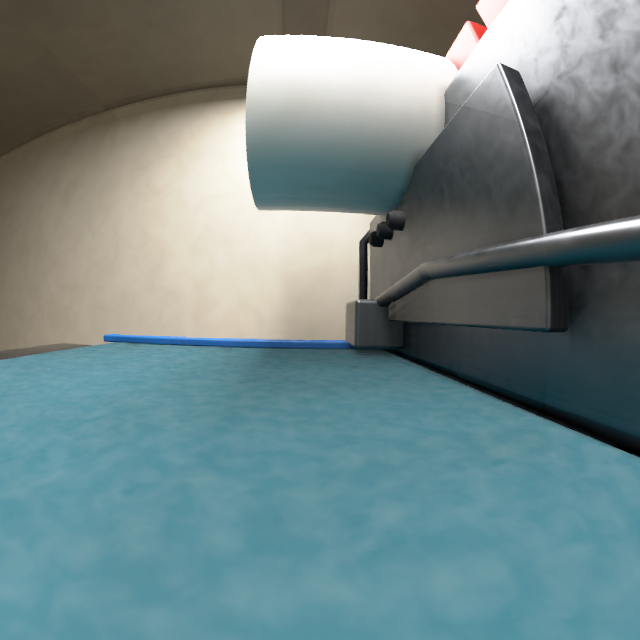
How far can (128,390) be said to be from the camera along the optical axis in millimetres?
564

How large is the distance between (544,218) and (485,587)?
532mm

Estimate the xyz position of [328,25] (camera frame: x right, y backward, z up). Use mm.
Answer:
(85, -1884, 2957)

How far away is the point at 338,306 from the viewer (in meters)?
2.93

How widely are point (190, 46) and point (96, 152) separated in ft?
6.21

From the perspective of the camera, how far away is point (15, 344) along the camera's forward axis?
2627mm

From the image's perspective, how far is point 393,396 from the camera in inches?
24.87

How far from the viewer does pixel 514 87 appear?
38.4cm

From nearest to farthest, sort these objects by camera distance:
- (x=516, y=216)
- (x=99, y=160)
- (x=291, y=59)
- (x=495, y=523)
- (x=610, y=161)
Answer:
(x=495, y=523)
(x=610, y=161)
(x=516, y=216)
(x=291, y=59)
(x=99, y=160)

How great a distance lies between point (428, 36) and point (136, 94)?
3.64 m

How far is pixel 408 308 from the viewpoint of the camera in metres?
1.08

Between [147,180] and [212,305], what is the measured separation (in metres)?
1.76

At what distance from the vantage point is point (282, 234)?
288.1 cm

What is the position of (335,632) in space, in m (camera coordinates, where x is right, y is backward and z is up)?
(0.009, -0.098, -0.178)

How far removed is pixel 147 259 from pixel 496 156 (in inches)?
127.66

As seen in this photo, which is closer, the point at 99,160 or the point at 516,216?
the point at 516,216

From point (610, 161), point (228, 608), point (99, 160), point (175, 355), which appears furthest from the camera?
point (99, 160)

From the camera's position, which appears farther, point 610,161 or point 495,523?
point 610,161

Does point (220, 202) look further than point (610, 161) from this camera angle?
Yes

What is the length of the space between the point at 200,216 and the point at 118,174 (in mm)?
1414

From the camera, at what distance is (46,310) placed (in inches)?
105.39

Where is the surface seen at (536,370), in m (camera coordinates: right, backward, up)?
(0.464, -0.504, -0.108)

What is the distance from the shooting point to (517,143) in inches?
16.18
